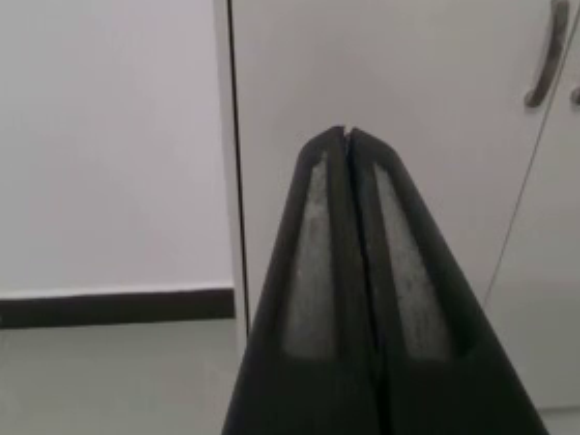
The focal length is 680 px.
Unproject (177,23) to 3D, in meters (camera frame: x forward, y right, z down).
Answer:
(0.743, -0.125, -0.214)

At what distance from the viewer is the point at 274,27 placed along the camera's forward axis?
0.443m

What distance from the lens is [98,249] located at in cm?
99.1

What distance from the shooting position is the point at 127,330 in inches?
42.79

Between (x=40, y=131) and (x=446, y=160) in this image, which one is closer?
(x=446, y=160)

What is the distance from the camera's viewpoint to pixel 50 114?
818mm

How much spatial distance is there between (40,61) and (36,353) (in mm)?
496

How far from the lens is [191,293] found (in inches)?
41.74

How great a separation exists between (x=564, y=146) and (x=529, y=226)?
0.311 ft

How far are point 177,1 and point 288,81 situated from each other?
310 mm

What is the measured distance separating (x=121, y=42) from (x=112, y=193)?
0.768 feet

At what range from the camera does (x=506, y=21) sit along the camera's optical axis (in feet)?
1.522

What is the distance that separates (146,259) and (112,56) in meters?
0.350

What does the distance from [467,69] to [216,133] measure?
42.5 centimetres

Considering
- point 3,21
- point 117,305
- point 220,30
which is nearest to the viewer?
point 220,30

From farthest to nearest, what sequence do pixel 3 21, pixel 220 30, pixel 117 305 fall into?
pixel 117 305, pixel 3 21, pixel 220 30

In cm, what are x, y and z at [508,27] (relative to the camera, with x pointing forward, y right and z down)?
(46.8, 15.2, -13.2)

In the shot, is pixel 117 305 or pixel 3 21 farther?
pixel 117 305

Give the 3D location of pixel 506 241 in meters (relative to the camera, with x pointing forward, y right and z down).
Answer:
(0.636, 0.200, 0.021)

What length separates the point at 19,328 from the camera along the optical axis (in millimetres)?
1082

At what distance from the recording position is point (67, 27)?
738 mm

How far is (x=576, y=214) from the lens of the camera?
614 millimetres
